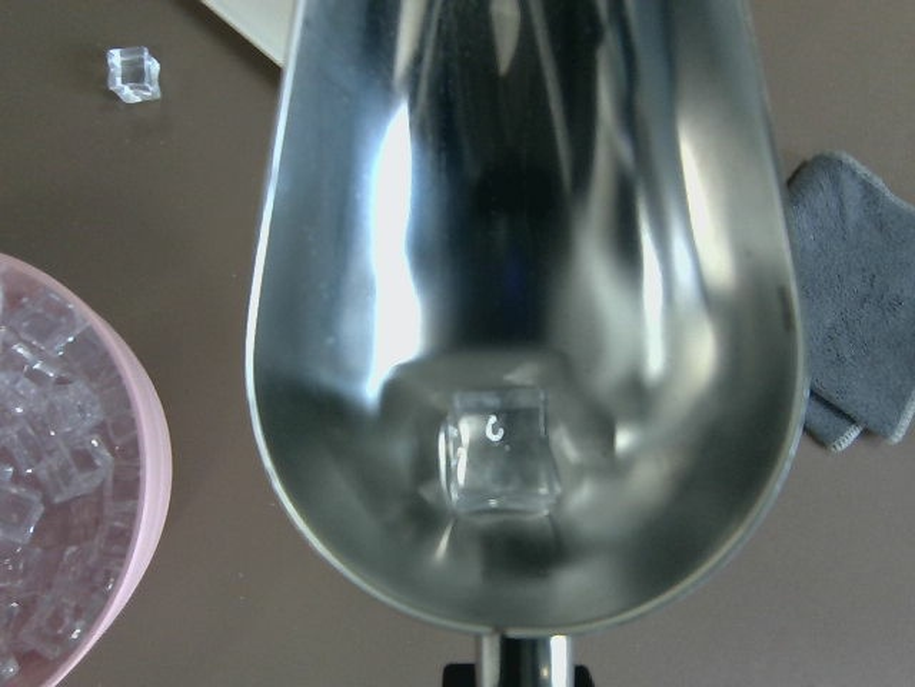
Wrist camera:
| the ice near 132,67 z distance from camera | 379 mm |
| breadth of the ice near 132,67 | 27 mm |
